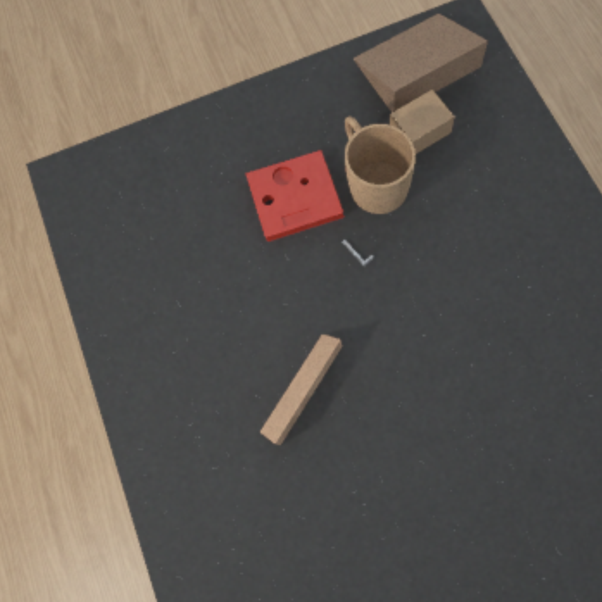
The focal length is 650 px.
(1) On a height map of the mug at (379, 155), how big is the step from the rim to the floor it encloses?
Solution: roughly 0.094m
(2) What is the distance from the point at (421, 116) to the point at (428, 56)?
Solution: roughly 0.100m
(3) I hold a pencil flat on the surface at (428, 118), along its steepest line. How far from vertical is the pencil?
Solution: roughly 89°
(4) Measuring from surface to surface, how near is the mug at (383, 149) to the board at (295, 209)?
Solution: roughly 0.020m
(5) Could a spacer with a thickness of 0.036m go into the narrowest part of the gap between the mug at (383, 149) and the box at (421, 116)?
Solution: nope
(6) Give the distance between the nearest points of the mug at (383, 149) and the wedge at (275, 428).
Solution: roughly 0.180m
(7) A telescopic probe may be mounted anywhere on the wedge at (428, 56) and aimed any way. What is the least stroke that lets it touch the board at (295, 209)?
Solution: roughly 0.122m
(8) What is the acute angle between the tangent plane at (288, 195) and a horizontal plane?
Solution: roughly 0°
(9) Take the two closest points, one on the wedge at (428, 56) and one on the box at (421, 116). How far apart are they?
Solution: roughly 0.016m
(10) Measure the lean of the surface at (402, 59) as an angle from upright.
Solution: roughly 62°
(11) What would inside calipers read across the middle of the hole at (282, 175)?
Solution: roughly 0.029m
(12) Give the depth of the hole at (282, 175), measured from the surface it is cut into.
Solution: roughly 0.009m
